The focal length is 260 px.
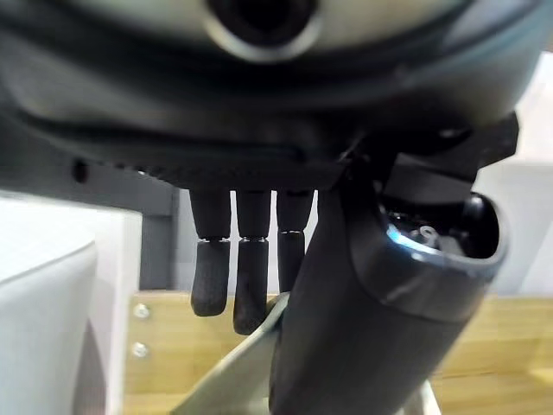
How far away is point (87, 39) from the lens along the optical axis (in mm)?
42

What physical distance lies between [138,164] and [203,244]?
79 millimetres

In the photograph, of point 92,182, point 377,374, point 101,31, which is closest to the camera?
point 101,31

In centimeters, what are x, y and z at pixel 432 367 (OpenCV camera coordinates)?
(3.5, 3.6, 6.5)

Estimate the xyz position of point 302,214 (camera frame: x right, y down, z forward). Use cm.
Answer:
(0.7, -0.2, 14.0)

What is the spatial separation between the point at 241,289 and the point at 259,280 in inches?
0.43

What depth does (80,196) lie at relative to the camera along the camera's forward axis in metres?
0.109

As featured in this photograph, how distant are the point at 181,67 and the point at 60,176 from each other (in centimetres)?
8.2

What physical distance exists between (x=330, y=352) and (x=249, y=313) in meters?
0.081

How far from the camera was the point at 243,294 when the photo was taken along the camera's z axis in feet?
0.467

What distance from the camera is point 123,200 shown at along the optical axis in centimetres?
15.2

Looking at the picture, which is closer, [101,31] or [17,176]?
[101,31]

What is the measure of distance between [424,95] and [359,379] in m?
0.066

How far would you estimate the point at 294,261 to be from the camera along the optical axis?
14.2 cm

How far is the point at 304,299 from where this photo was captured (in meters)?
0.075

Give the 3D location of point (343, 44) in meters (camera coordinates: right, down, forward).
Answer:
(0.009, -0.030, 0.045)

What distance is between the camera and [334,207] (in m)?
0.063

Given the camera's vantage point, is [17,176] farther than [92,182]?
No

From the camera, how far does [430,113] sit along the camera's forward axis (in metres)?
0.053

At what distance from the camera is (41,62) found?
4.5cm

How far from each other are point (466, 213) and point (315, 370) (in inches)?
2.20

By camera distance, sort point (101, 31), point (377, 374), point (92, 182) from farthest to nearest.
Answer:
point (92, 182) > point (377, 374) > point (101, 31)

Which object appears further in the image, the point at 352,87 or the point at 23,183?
the point at 23,183
